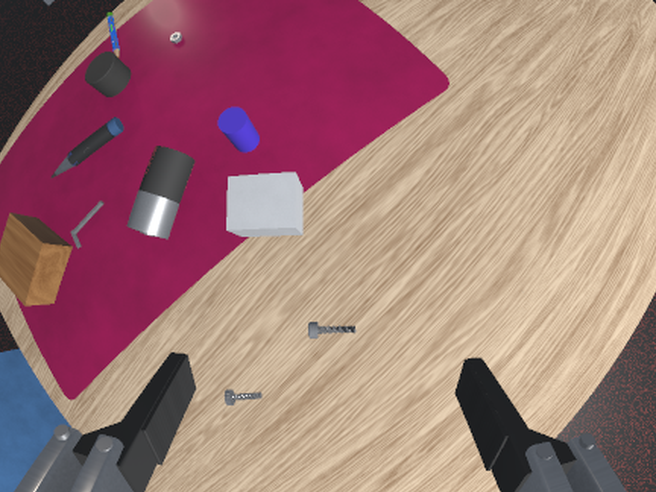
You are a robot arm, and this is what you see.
- end effector approach offset of the bolt at (327, 330): 10.6 centimeters
- the block at (31, 260) in-plane fingertip correction: left by 24.6 centimeters, up by 0.3 centimeters
- the spot at pixel (400, 412) side relative to gripper (left/right): right
- the hex key side relative to gripper (left/right): left
- the marker at (90, 145) lateral side relative to the gripper: left
- left/right shift for the cylinder at (239, 129): left by 5.7 centimeters
- fingertip move to the block at (264, 205): left by 3.8 centimeters, up by 3.4 centimeters, forward by 11.3 centimeters
- sideways alignment to the bolt at (239, 397): left by 6.3 centimeters
